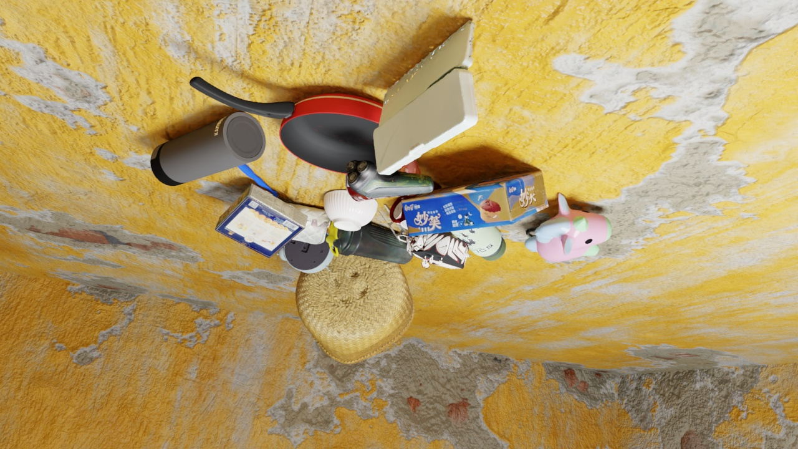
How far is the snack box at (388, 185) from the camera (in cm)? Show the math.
Opposite edges: (345, 180), (430, 180)
True size parallel to the image plane ≈ 15.2 cm
Size in pixels = 430 - 345 = 85 px
Focal length ≈ 570 px
Depth = focal length × true size / size in pixels = 570 × 15.2 / 85 = 101.9 cm
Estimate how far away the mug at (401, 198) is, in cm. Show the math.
Opposite edges: (390, 220), (435, 181)
True size parallel to the image plane ≈ 11.6 cm
Size in pixels = √((435 - 390)² + (220 - 181)²) = 60 px
Depth = focal length × true size / size in pixels = 570 × 11.6 / 60 = 110.2 cm
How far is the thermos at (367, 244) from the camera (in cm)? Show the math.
Opposite edges: (333, 244), (412, 256)
True size parallel to the image plane ≈ 19.1 cm
Size in pixels = √((412 - 333)² + (256 - 244)²) = 80 px
Depth = focal length × true size / size in pixels = 570 × 19.1 / 80 = 136.1 cm
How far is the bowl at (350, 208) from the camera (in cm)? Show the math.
Opposite edges: (323, 206), (377, 206)
True size parallel to the image plane ≈ 11.6 cm
Size in pixels = 377 - 323 = 54 px
Depth = focal length × true size / size in pixels = 570 × 11.6 / 54 = 122.4 cm
